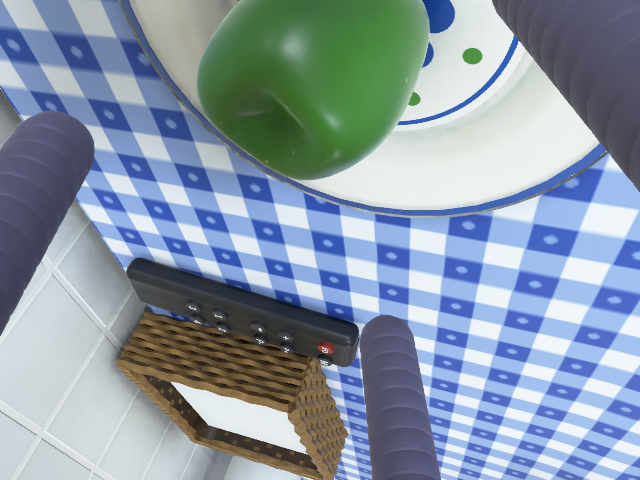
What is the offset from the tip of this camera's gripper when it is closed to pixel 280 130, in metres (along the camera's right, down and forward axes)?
(-0.013, -0.017, 0.038)

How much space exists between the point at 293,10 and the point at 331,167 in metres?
0.046

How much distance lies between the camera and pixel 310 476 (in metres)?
0.627

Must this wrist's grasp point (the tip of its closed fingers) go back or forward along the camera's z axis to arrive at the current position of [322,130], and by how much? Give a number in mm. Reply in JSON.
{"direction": "forward", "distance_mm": 19}

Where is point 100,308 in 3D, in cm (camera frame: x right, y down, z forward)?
(-19.8, 6.2, 49.9)

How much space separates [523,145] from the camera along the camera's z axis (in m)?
0.230

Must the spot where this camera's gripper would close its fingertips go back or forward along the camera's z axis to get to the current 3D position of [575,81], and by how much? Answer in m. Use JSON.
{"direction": "back", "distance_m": 0.068}

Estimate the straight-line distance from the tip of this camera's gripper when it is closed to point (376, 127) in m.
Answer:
0.034

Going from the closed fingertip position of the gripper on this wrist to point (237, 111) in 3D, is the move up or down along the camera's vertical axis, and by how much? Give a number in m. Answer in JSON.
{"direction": "up", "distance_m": 0.022}

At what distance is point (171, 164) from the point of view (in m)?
0.349

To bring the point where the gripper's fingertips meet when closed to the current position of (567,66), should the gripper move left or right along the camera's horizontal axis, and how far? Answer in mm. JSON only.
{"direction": "right", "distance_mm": 33}

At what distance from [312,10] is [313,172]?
0.047m

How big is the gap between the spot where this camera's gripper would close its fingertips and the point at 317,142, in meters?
0.025

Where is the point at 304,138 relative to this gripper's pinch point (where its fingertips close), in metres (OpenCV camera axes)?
(-0.005, -0.013, 0.029)

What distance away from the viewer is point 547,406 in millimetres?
440

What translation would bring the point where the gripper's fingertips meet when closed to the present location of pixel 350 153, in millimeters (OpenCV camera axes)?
(9, -8, 26)

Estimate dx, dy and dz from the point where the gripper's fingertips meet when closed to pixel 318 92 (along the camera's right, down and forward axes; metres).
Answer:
(-0.001, -0.023, 0.015)

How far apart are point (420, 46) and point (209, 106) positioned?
7.1 cm

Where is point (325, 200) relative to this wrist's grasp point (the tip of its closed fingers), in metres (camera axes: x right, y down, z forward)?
(0.003, -0.003, 0.156)

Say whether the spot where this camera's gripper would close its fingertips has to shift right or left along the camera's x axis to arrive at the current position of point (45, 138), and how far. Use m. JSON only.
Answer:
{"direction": "left", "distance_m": 0.057}
